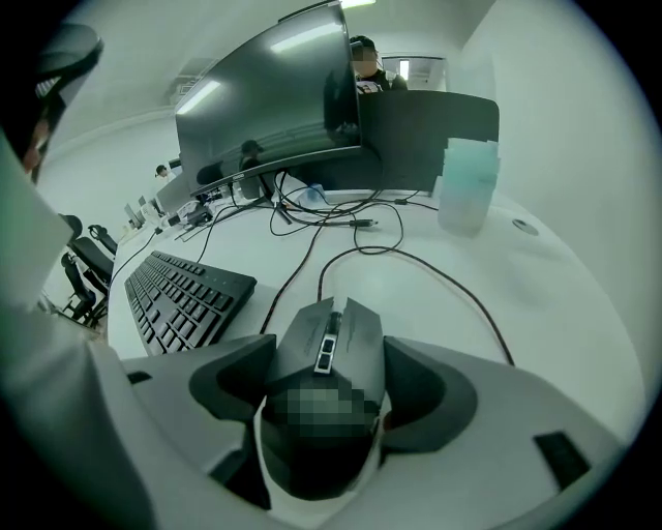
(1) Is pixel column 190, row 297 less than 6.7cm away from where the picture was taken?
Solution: no
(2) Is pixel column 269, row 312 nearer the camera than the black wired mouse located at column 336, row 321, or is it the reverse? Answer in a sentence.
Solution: Between pixel column 269, row 312 and the black wired mouse located at column 336, row 321, the lens is nearest to the black wired mouse located at column 336, row 321.
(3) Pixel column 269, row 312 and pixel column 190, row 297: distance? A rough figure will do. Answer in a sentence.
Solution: Taking depth into account, pixel column 269, row 312 and pixel column 190, row 297 are 9cm apart.
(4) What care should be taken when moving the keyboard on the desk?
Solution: It should be gripped gently by its edges so that no keys are pressed.
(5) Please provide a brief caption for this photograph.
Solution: Wrist-camera view of an office desk
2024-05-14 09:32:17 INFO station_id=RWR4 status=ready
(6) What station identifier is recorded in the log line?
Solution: The station identifier recorded is RWR4.
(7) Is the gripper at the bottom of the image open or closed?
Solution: The gripper is open, with its two jaws spread apart.
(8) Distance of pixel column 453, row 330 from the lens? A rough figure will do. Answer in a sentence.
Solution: The camera sees pixel column 453, row 330 at a depth of 10cm.
